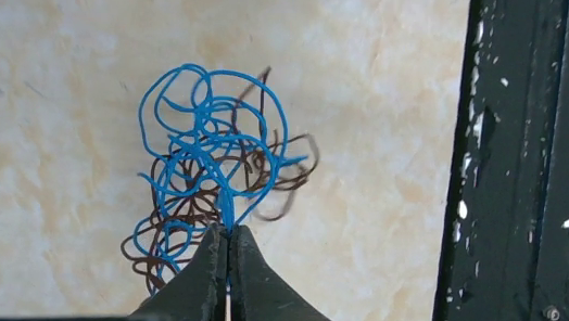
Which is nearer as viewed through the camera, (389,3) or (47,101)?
(47,101)

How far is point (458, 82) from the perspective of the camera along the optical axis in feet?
1.136

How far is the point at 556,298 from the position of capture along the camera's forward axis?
13.95 inches

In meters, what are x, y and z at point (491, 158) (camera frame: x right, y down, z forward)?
(0.145, -0.001, 0.350)

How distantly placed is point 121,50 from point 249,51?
8.4 centimetres

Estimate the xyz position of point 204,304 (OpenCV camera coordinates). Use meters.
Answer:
(-0.015, 0.026, 0.083)

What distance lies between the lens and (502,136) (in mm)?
351

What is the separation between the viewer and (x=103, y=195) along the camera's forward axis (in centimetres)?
29.4

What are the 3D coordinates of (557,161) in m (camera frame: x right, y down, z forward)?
(0.192, 0.001, 0.355)

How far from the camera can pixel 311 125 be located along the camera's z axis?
324 millimetres

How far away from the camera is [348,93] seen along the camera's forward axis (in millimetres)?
329

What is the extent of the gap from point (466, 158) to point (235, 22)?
0.614 ft

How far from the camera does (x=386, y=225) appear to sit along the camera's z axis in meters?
0.335

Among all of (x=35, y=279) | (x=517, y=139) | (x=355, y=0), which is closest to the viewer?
(x=35, y=279)

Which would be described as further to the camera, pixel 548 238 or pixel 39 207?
pixel 548 238

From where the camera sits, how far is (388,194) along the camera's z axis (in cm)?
33.6

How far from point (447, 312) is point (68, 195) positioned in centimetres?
27.5

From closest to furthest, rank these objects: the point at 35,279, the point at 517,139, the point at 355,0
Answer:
the point at 35,279, the point at 355,0, the point at 517,139

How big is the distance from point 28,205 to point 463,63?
310 millimetres

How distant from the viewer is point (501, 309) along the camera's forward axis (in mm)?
351

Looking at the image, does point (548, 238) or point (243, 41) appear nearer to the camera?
point (243, 41)

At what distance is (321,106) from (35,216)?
0.203 meters

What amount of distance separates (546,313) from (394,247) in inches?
4.73
